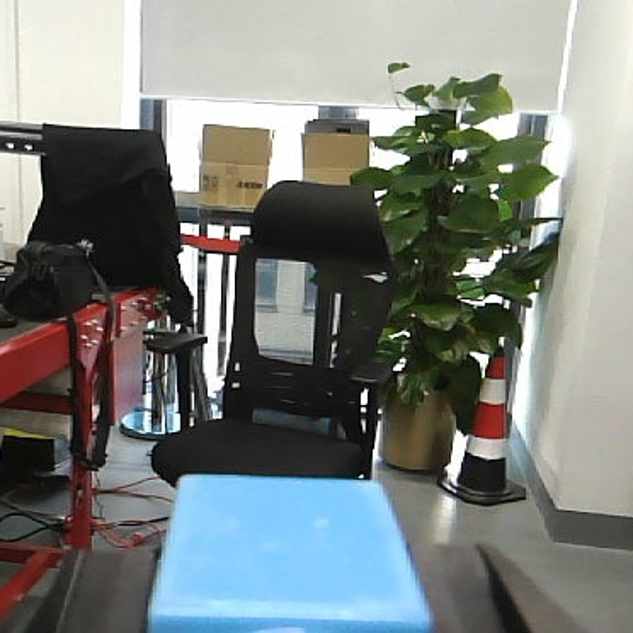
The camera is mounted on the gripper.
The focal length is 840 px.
(1) Would the cardboard box at <233, 152> make it through a 0.4 feet-wide passage?
Solution: no
